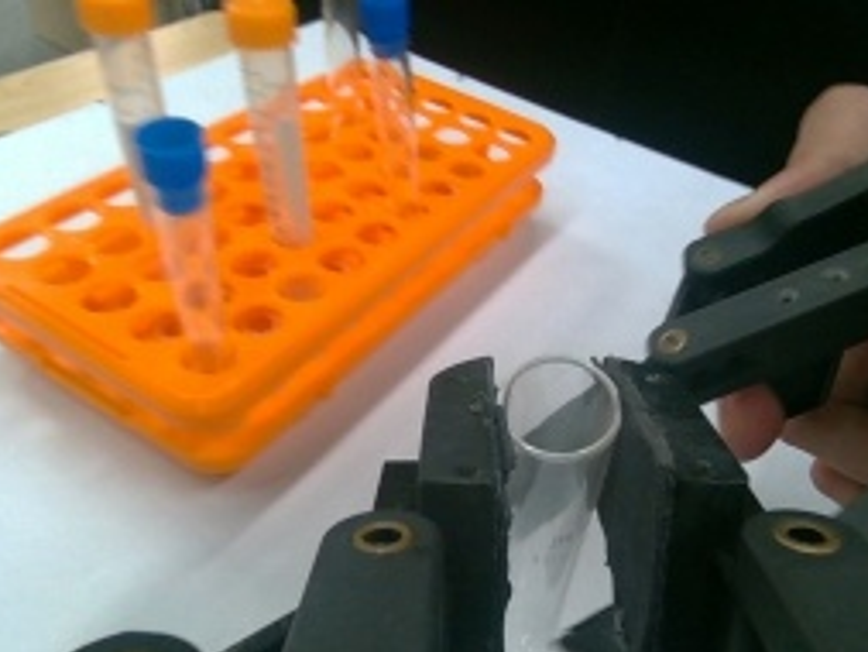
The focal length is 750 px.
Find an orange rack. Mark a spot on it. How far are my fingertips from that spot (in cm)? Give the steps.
Where the fingertips would meet: pixel (538, 425), depth ≈ 11.2 cm
Orange rack: pixel (63, 272), depth ≈ 25.9 cm
Ahead = object depth - fingertip depth = 25.9 - 11.2 = 14.7 cm
Right of the fingertips ≈ -15.3 cm
Down from the fingertips ≈ -5.1 cm
Total distance = √(ahead² + right² + down²) = √(14.7² + (-15.3)² + (-5.1)²) = 21.8 cm
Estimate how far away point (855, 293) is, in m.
0.141
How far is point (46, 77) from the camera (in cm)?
48.5
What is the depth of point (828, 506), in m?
0.283
